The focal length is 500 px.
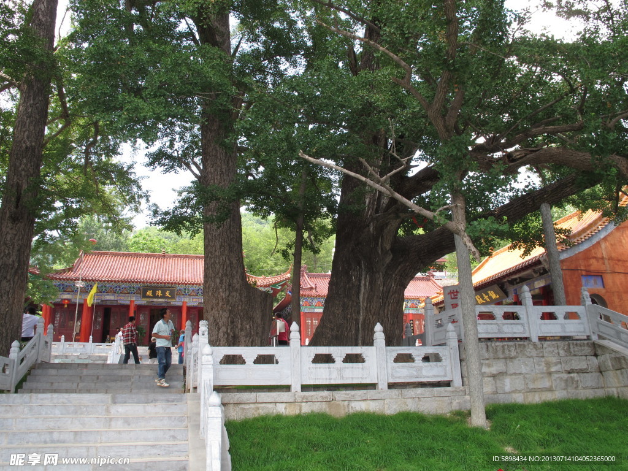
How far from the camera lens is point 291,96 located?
7.37 meters

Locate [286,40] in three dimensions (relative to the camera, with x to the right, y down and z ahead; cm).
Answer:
(-57, -400, 1022)

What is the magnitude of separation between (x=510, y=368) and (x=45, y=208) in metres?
8.46

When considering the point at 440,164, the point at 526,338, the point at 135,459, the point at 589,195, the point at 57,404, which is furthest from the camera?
the point at 589,195

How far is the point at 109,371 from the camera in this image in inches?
346

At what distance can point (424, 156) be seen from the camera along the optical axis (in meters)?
8.88

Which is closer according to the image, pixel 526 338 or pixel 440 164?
pixel 440 164

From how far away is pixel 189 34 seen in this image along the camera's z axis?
1017cm

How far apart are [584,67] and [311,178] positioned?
6143 millimetres

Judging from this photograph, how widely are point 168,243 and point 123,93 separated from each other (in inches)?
1692

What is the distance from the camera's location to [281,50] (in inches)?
405

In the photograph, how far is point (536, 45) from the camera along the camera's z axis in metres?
6.42

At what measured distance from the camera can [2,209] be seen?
9172 millimetres

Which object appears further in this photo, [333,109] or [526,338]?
[526,338]

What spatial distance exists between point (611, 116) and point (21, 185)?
9.90 m

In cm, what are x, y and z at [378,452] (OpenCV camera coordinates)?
(70, 236, 541)

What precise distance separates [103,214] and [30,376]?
282 inches

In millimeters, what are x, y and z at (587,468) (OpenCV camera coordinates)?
(2921, 2483, 5309)

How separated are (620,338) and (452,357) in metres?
3.13

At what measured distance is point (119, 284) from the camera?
22984 millimetres

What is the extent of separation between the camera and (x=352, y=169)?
9562 mm

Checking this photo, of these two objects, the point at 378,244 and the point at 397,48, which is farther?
the point at 378,244

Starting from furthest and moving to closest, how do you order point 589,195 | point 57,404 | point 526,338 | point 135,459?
point 589,195
point 526,338
point 57,404
point 135,459
